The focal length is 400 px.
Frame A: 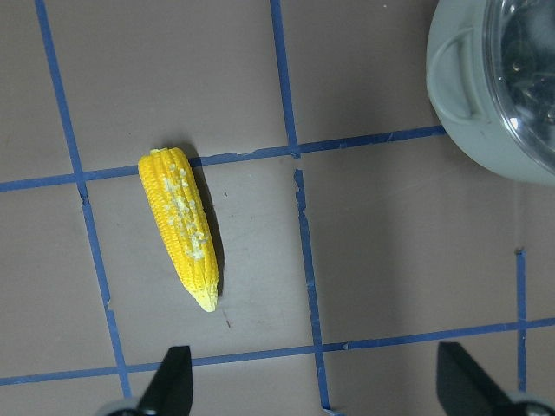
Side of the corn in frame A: left.
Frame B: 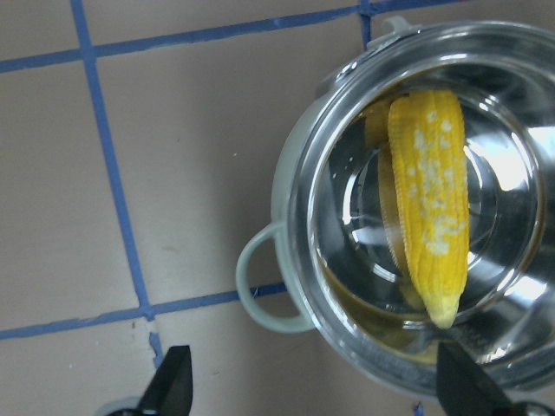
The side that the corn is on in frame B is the right.
